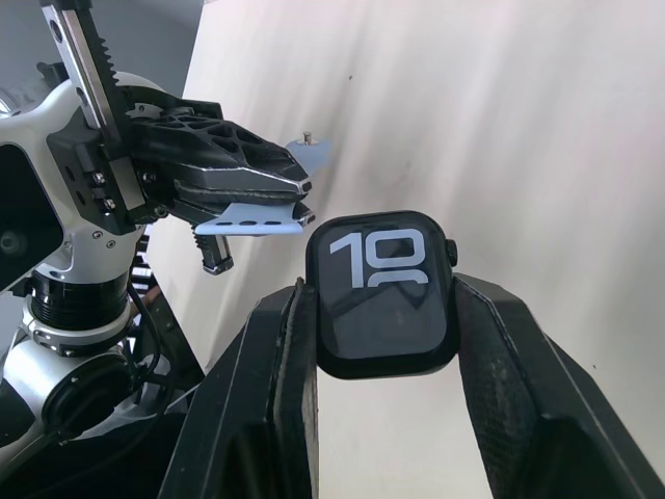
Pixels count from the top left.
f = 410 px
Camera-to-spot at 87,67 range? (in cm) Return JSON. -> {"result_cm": 12.8}
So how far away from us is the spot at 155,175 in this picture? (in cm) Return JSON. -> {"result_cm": 14.5}
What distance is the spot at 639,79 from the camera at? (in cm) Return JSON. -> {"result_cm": 13.2}
